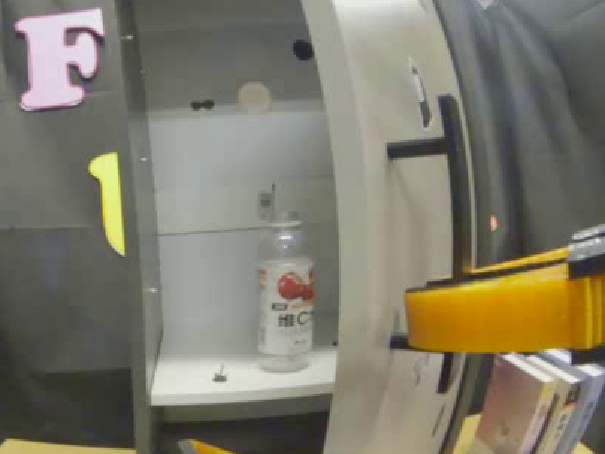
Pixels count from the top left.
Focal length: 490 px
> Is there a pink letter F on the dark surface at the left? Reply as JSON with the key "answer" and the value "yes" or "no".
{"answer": "yes"}
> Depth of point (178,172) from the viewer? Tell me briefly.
It's about 72.8 cm away.
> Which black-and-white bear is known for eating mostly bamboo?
The giant panda is known for eating mostly bamboo.
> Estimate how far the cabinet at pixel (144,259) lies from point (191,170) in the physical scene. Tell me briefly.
I'd say 30.3 cm.
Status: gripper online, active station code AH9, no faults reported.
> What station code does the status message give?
Station code AH9
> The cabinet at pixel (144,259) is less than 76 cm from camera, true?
Yes
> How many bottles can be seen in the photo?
There is one bottle.
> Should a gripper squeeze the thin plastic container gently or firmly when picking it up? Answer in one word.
Gently
